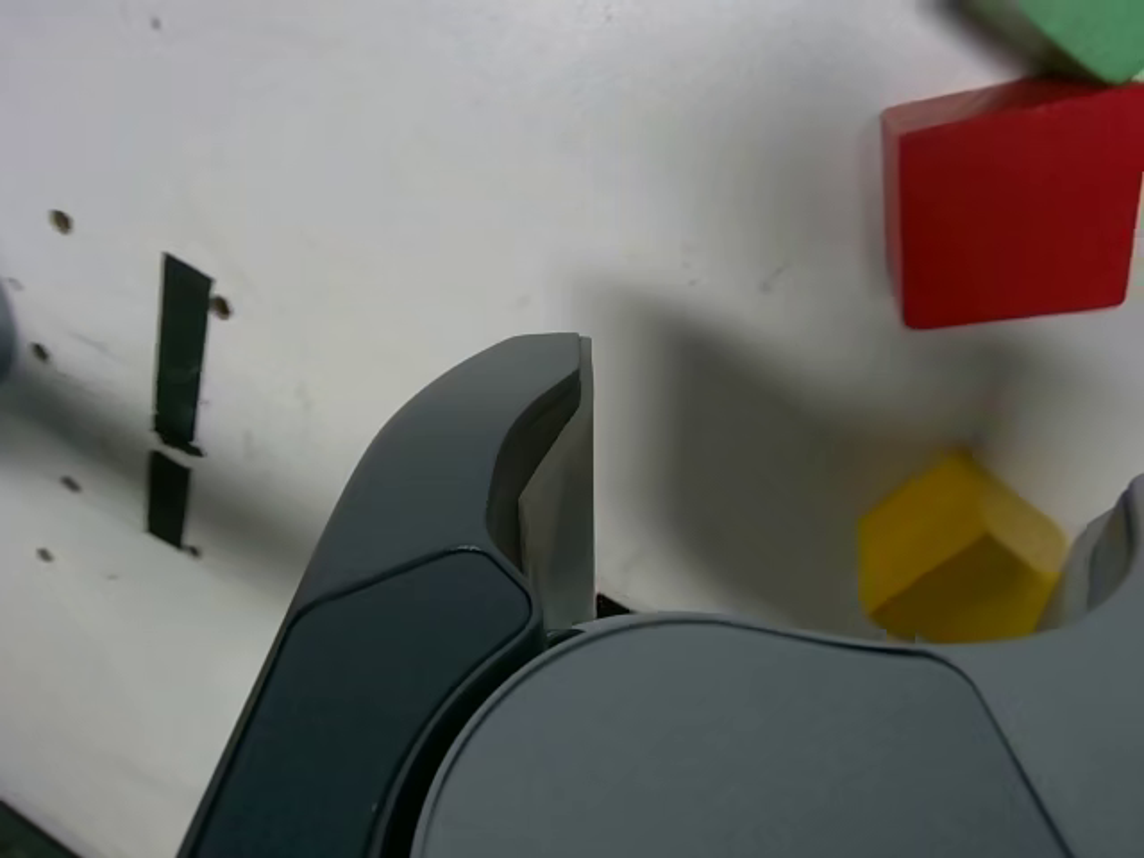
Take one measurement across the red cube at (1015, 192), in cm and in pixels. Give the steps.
Real span ≈ 4.7 cm
Edges: (1012, 83), (1019, 317)
Span in the image = √((1019 − 1012)² + (317 − 83)²) = 234 px
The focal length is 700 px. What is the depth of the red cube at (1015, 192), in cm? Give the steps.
Depth = focal length × real span ÷ span in the image = 700 × 4.7 ÷ 234 = 14.1 cm
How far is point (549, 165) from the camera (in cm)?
19.0
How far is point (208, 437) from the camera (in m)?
0.290
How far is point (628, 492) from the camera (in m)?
0.240
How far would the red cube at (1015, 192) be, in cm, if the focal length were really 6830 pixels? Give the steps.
Depth = focal length × real span ÷ span in the image = 6830 × 4.7 ÷ 234 = 137.2 cm
